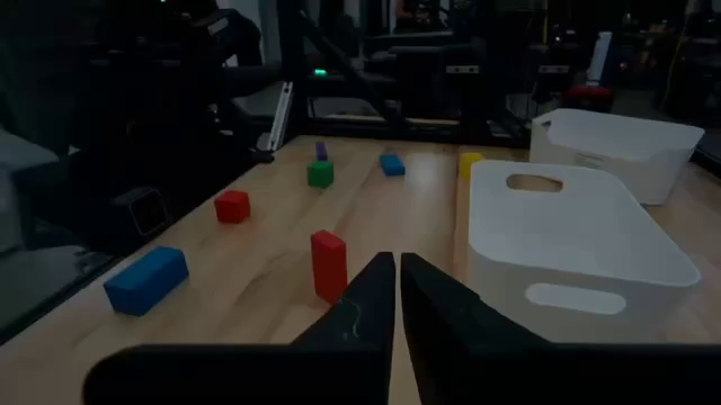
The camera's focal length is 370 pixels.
Operator: In a top-bottom mirrored copy of this photo, which side shows the small red cube at (231, 201), right or left?
Robot: left
Operator: Ranking the objects by how close they appear to the image's bottom edge, closest first, does the small red cube at (231, 201) rank above the small blue cube at (143, 282)?
Robot: no
